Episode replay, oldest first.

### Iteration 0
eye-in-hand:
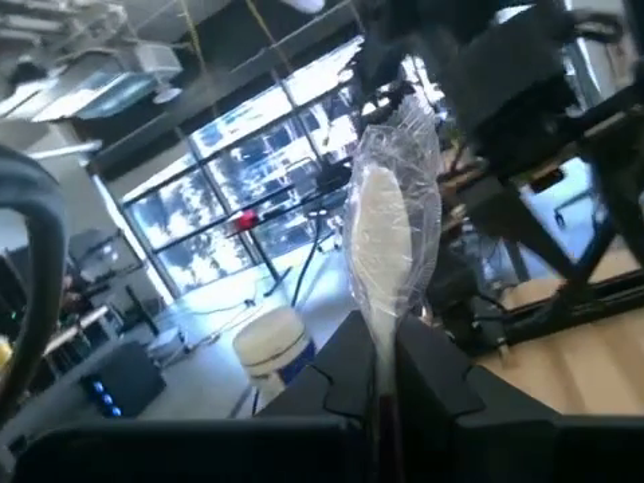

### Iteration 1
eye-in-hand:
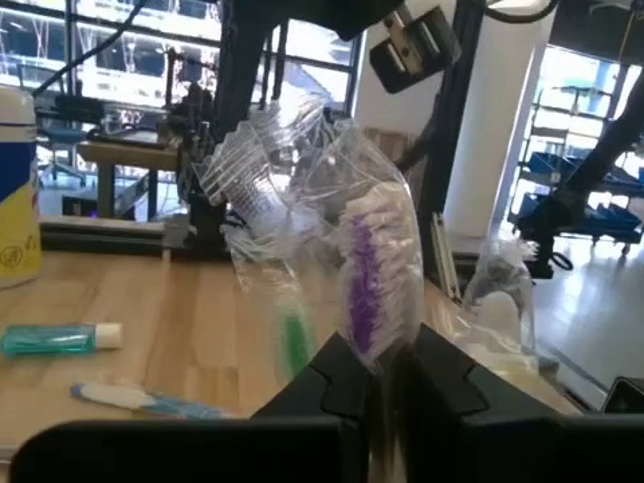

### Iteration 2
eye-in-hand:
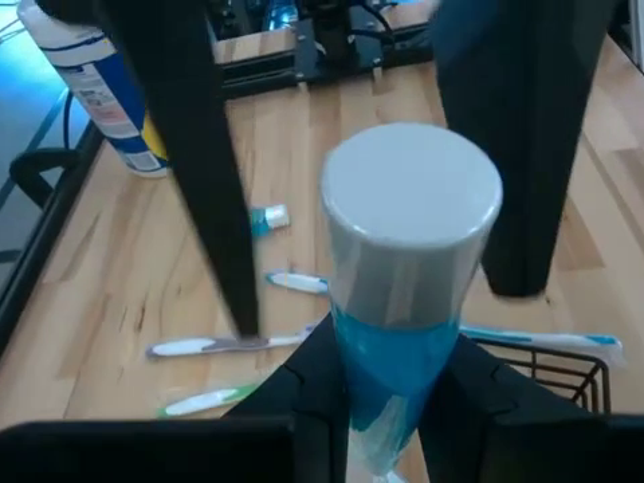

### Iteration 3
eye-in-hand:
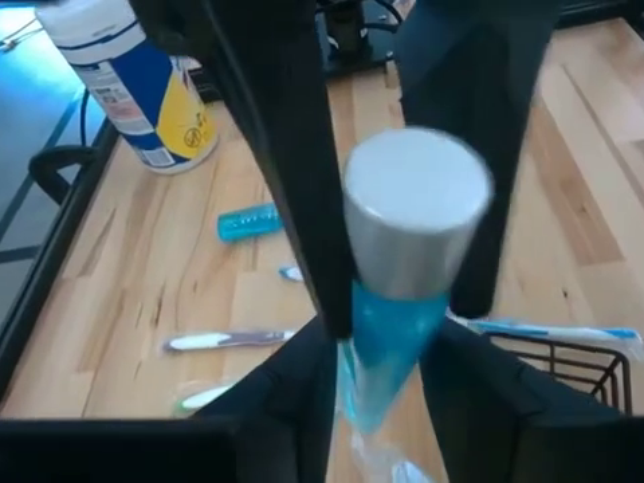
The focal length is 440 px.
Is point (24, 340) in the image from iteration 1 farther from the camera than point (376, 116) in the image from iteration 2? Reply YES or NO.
NO
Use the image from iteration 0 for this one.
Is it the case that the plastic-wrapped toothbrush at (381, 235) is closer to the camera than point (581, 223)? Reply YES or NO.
YES
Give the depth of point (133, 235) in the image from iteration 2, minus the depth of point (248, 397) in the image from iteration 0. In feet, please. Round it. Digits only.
-8
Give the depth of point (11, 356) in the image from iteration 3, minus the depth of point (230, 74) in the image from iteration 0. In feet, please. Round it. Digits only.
-14
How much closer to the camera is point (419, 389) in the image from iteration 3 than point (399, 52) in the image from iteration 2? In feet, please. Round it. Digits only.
1
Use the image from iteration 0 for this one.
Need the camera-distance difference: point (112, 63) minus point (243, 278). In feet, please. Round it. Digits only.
-4
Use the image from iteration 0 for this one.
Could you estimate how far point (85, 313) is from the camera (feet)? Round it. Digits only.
12
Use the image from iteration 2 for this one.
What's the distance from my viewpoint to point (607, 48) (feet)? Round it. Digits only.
2
